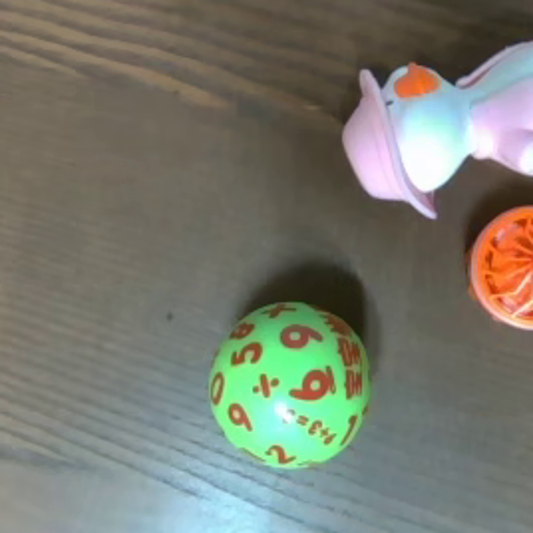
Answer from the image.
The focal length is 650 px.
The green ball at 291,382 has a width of 6.0 centimetres.
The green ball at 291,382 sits 23.5 centimetres from the camera.
